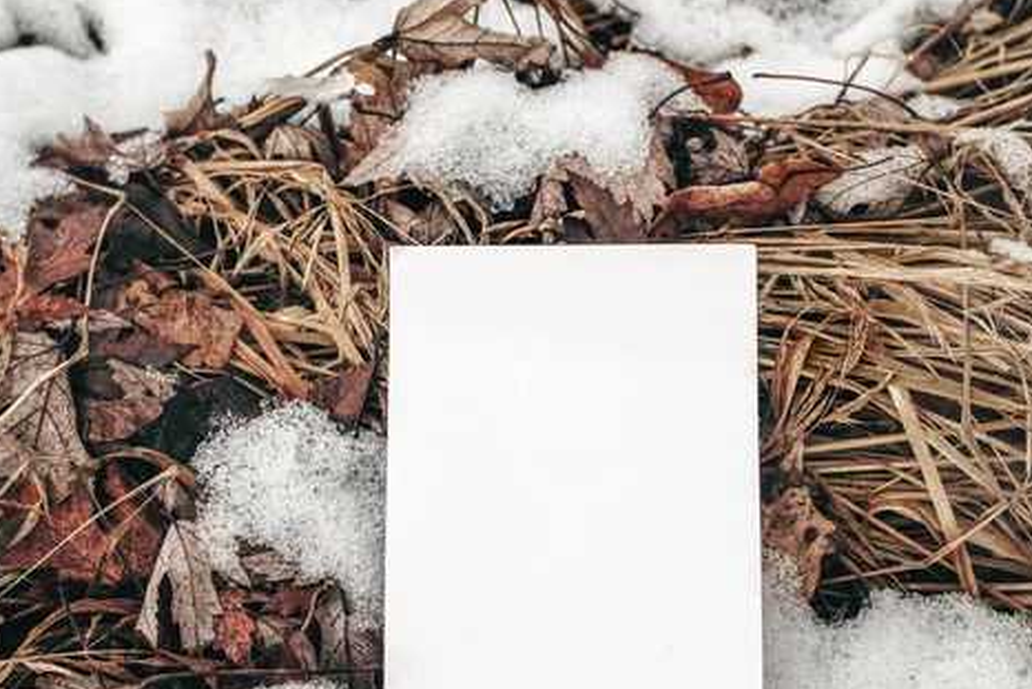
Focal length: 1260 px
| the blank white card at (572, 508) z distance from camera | 17.3 inches |
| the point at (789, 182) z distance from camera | 17.3 inches |
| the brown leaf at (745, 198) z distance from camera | 17.3 inches |
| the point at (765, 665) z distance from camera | 17.4 inches |
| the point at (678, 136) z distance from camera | 17.9 inches |
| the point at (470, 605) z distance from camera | 17.3 inches |
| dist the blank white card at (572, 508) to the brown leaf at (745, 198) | 4.9 inches |
